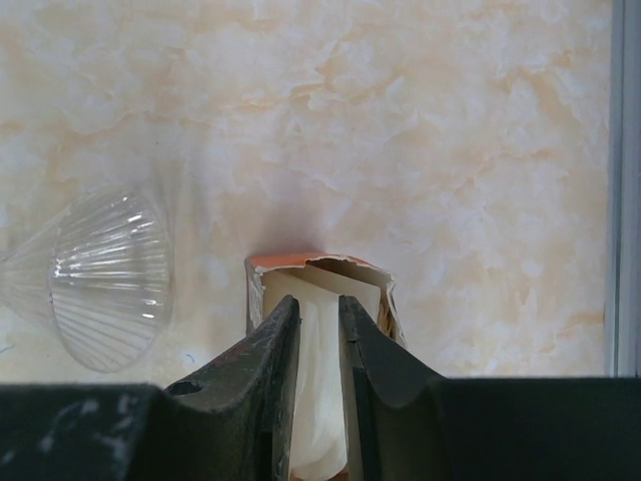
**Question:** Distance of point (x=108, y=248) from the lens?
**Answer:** 0.26 metres

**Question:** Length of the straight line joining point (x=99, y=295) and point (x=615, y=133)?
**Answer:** 0.39 metres

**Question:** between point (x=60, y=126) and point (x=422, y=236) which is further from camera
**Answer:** point (x=422, y=236)

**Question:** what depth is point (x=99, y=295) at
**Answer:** 0.26 metres

